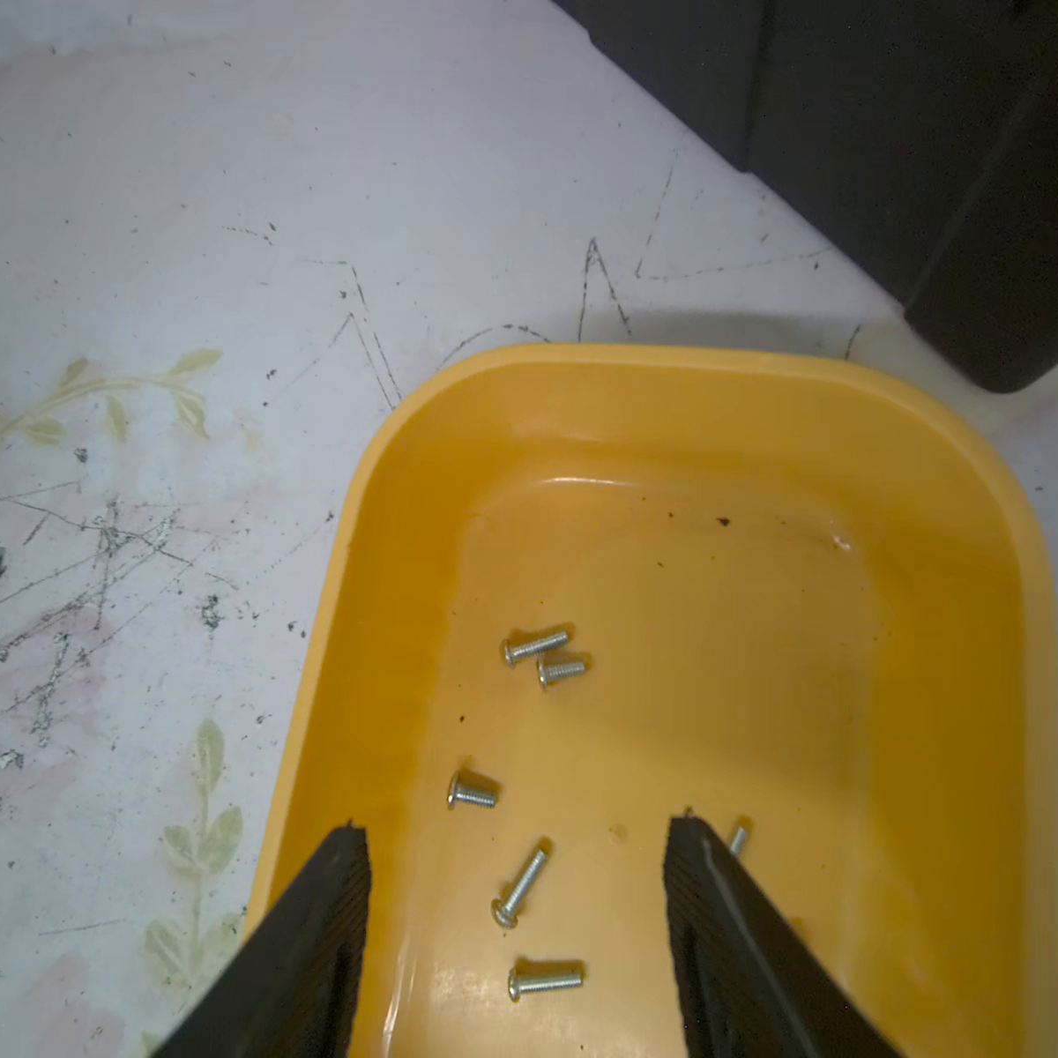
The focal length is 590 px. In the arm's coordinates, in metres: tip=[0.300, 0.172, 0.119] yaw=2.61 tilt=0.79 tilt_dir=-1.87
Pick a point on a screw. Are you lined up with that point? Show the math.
Screw: at (504, 909)
Spot straight below the gripper: (586, 785)
Offset right in the image: about -0.026 m
Offset up in the image: about -0.034 m
Image right, in the arm's axes = (cos(yaw), sin(yaw)) = (cos(2.61), sin(2.61)) = (-0.862, 0.507)
Image up, in the arm's axes = (-sin(yaw), cos(yaw)) = (-0.507, -0.862)
Move = offset right * image right + offset up * image up = -0.026 * (-0.862, 0.507) + (-0.034) * (-0.507, -0.862) = (0.040, 0.016) m
Goal = tip + move = (0.300, 0.172) + (0.040, 0.016) = (0.340, 0.188) m
Length of the move = sqrt(0.040^2 + 0.016^2) = 0.043 m
Lined up (within 0.02 m)? 0.043 >= 0.02, so no
